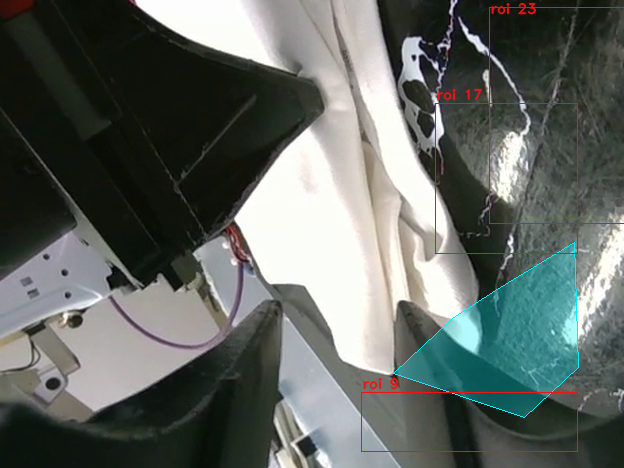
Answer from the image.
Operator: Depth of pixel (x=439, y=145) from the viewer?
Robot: 7.5 inches.
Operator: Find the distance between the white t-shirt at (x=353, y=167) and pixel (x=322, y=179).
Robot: About 0.5 inches apart.
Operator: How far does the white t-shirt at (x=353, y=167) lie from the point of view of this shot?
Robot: 8.3 inches, roughly.
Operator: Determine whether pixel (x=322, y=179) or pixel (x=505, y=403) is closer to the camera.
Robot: Pixel (x=505, y=403) is closest.
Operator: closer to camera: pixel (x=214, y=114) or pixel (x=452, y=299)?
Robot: The nearer one is pixel (x=214, y=114).
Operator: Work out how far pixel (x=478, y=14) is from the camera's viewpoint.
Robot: The depth is 5.8 inches.
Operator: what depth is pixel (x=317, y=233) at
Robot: Around 9.1 inches.
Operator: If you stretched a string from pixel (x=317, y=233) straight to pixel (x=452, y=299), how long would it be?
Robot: Just about 2.5 inches.
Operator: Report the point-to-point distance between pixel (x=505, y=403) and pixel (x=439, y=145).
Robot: 5.2 inches or so.
